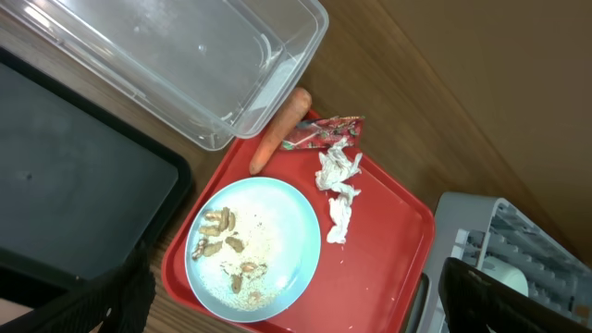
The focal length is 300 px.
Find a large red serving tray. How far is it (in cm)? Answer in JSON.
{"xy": [354, 300], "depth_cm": 48.0}
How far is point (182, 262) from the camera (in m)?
0.350
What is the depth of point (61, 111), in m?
0.304
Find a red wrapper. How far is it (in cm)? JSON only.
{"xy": [315, 133], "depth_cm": 43.4}
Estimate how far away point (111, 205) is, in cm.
32.3
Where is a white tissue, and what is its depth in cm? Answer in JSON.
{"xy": [338, 169], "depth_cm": 44.7}
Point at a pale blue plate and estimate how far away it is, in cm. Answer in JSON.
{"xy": [270, 192], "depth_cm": 40.7}
